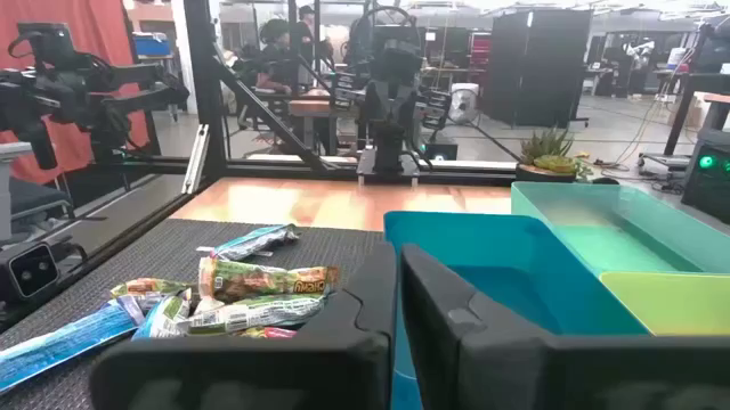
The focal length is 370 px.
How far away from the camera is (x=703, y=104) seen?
333.7 cm

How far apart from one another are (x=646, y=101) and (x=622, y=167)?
3.961ft

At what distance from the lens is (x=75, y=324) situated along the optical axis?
308mm

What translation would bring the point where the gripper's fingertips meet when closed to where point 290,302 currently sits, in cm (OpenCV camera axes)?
(-7.7, 7.1, 22.4)

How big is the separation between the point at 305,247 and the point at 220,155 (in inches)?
14.87

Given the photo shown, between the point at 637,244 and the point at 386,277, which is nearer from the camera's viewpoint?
the point at 386,277

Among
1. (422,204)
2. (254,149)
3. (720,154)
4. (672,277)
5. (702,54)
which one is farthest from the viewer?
(702,54)

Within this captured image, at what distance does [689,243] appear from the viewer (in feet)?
1.458

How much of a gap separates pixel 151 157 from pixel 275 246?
499 mm

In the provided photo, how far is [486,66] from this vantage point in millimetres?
4849

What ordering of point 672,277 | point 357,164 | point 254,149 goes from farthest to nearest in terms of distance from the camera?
point 254,149
point 357,164
point 672,277

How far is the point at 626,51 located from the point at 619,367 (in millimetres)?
5598

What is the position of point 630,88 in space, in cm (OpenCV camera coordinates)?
(320.8, -138.2, 441.4)

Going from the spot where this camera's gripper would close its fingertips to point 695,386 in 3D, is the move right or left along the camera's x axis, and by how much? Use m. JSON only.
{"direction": "right", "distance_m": 0.020}

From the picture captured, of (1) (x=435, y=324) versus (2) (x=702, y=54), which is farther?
(2) (x=702, y=54)

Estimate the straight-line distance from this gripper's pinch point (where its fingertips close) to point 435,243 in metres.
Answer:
0.353

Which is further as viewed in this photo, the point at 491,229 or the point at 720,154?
the point at 720,154

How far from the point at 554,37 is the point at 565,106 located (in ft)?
2.839

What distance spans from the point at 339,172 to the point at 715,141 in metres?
3.471

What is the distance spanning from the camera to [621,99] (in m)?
4.472

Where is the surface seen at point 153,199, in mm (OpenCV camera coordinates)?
(-374, -5, 653)

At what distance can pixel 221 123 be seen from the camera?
738 mm

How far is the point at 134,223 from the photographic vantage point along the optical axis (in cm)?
54.4

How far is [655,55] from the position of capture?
418.7cm

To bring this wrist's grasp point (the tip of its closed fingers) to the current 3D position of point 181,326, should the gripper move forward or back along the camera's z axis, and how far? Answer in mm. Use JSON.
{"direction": "forward", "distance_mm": 212}

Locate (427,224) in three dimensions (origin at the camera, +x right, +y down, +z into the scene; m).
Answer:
(0.076, 0.027, 0.447)

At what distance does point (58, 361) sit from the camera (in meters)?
0.284
